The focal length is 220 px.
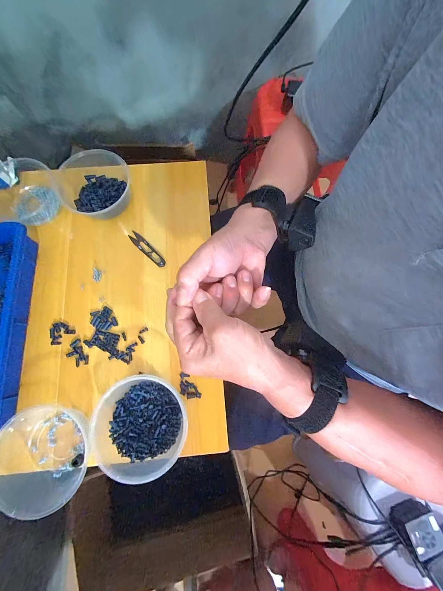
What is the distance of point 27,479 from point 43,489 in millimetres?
38

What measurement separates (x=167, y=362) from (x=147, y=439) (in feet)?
0.397

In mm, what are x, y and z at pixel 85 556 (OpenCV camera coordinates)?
(-385, 736, 610)

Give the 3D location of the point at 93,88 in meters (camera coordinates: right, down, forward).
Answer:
(-0.383, -0.619, 0.647)

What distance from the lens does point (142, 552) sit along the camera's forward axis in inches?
25.18

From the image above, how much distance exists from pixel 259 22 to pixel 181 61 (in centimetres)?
22.2

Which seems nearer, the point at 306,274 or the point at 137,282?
the point at 306,274

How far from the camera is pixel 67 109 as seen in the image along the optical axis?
0.691 metres

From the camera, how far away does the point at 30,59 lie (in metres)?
0.532

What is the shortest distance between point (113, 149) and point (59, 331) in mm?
763

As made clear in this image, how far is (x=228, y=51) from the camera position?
60.0 cm

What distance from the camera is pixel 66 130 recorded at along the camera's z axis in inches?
27.86

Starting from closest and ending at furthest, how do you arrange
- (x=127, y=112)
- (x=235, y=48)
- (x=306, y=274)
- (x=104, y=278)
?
(x=306, y=274), (x=104, y=278), (x=235, y=48), (x=127, y=112)

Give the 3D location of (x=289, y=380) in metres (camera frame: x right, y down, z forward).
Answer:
(0.061, 0.076, 0.194)

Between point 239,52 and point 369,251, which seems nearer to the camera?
point 369,251

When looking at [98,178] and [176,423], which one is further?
[98,178]

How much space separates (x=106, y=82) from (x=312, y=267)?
0.813 metres

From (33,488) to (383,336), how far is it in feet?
1.761

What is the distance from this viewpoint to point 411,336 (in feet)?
0.647

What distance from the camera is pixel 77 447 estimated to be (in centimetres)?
35.9

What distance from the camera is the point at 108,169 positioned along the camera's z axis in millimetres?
460

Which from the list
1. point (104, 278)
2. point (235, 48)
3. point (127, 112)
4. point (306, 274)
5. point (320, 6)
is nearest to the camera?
point (320, 6)

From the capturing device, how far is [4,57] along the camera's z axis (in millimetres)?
518
